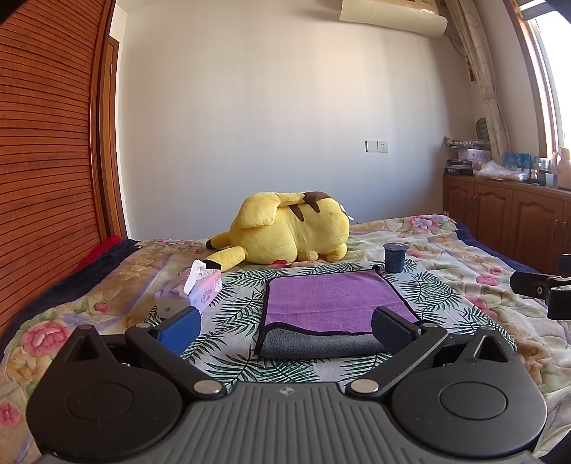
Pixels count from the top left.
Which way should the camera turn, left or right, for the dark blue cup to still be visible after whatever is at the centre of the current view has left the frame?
right
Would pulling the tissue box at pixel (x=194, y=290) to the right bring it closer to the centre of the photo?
yes
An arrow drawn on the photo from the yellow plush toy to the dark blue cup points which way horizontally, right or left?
right
